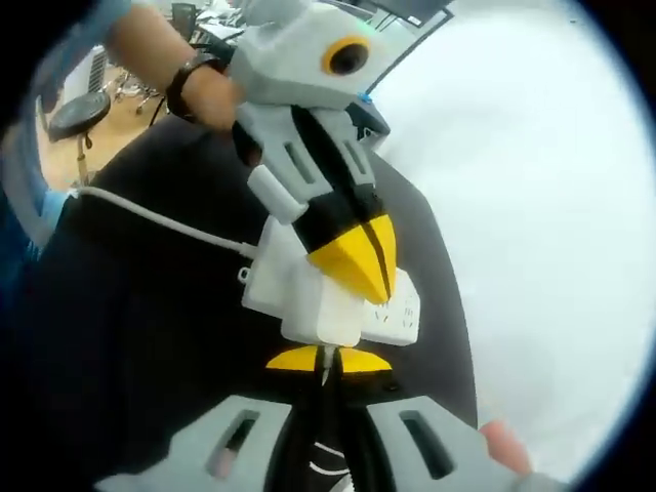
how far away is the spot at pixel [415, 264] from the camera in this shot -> About 38.3 cm
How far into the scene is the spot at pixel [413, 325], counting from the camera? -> About 23.2 cm
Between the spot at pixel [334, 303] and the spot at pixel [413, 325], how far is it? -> About 16.1 cm
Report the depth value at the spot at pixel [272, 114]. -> About 9.3 cm
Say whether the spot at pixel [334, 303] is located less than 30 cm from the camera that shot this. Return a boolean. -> True
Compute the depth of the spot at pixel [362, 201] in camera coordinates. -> About 12.3 cm
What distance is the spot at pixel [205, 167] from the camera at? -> About 20.7 cm
